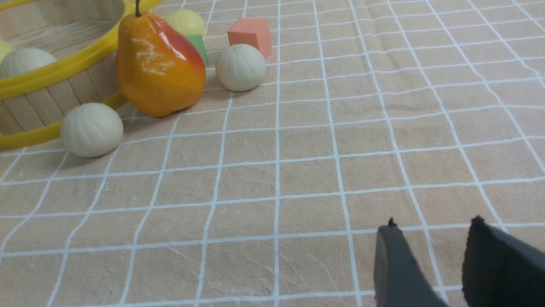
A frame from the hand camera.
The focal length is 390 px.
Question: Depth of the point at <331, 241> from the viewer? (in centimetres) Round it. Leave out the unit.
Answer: 25

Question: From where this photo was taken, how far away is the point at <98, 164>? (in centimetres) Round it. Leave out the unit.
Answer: 34

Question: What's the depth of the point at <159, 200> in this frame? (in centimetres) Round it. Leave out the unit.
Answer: 30

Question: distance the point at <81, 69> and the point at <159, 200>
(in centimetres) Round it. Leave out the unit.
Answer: 15

